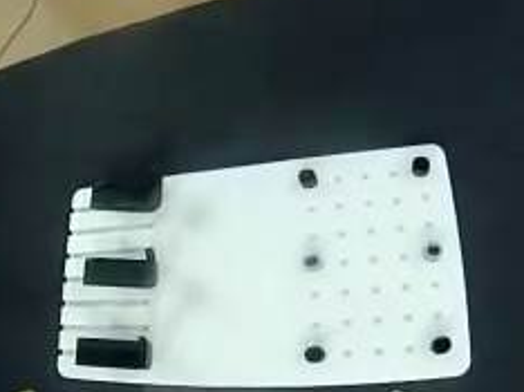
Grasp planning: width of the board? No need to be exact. Roughly 6 inches.
